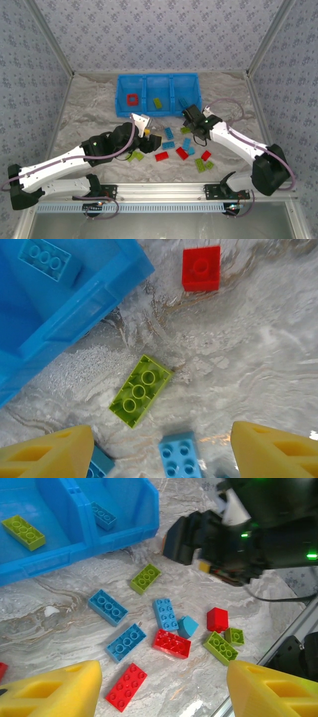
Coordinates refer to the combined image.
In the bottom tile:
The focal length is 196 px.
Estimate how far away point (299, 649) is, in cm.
45.9
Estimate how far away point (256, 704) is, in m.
0.07
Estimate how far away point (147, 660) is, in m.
0.34
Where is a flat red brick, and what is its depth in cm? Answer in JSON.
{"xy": [125, 686], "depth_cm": 28.9}
